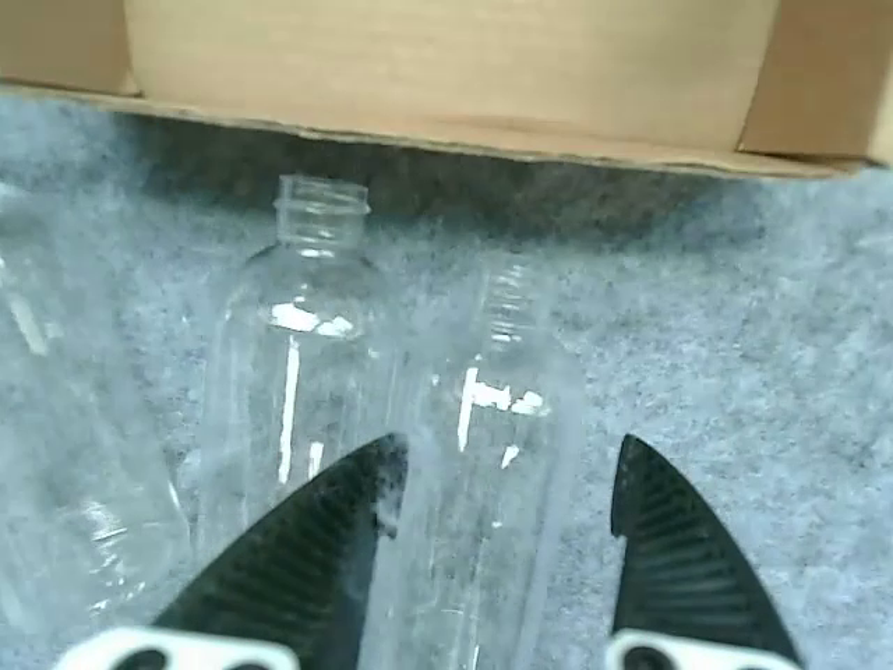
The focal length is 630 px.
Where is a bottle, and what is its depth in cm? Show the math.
Location: (299, 377)
Edges: (208, 366), (394, 378)
Size in the image = √((394 − 208)² + (378 − 366)²) = 186 px
Actual size ≈ 4.8 cm
Depth = focal length × actual size ÷ size in the image = 630 × 4.8 ÷ 186 = 16.3 cm
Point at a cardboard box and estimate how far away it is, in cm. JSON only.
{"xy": [755, 87], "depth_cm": 13.4}
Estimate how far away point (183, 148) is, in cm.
14.6
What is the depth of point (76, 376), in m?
0.163
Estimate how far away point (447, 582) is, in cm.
17.8
